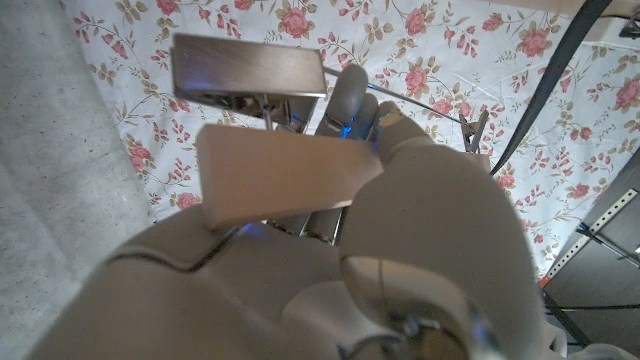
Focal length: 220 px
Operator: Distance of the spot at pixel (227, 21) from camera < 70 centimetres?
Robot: Yes.
